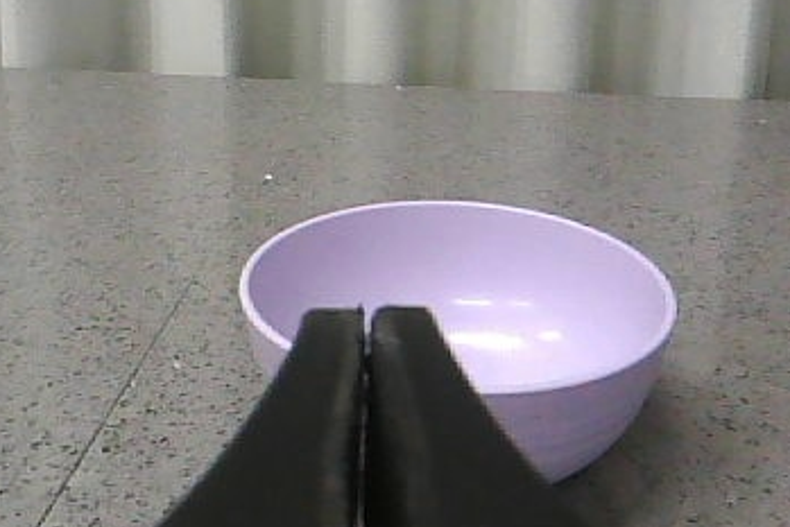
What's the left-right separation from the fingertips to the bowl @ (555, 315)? Something like 6.6 cm right.
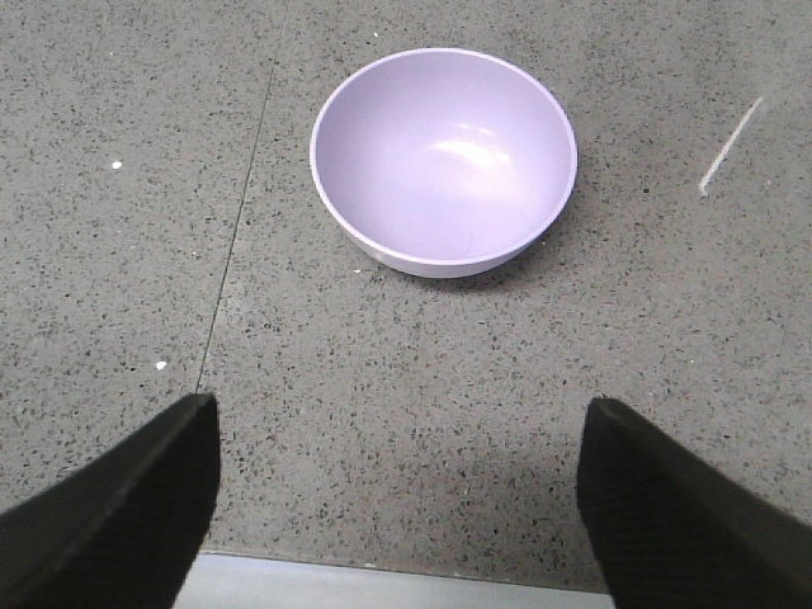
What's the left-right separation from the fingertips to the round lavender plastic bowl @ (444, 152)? Something like 2.5 cm right.
